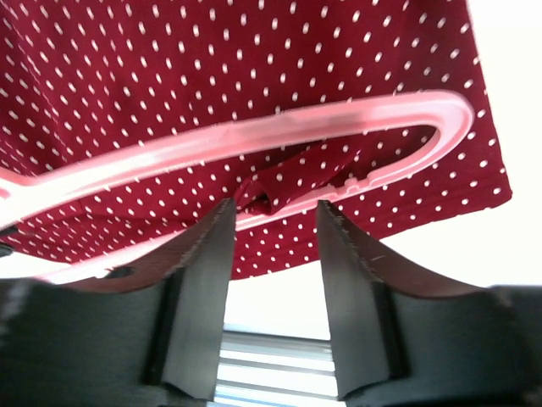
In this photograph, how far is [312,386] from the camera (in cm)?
29.5

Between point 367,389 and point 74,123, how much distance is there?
0.873 ft

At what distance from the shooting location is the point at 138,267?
81mm

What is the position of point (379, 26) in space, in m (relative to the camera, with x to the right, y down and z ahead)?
(0.059, -0.101, 0.185)

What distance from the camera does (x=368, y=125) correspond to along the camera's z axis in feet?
0.55

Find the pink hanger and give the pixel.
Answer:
(322, 119)

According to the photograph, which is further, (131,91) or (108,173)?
(131,91)

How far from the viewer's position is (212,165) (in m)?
0.23

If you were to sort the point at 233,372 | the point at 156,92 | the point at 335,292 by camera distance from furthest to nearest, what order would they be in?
the point at 233,372, the point at 156,92, the point at 335,292

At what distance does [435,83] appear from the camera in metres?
0.19

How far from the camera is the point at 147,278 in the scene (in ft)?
0.23

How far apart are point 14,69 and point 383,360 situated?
0.999 feet

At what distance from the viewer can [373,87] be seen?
0.659 ft

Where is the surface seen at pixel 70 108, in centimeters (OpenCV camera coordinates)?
(-15.2, -7.2, 24.5)

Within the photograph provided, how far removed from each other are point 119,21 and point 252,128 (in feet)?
0.41

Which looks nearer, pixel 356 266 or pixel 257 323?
pixel 356 266

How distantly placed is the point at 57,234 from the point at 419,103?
307 millimetres

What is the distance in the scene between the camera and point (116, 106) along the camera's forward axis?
23.1 cm
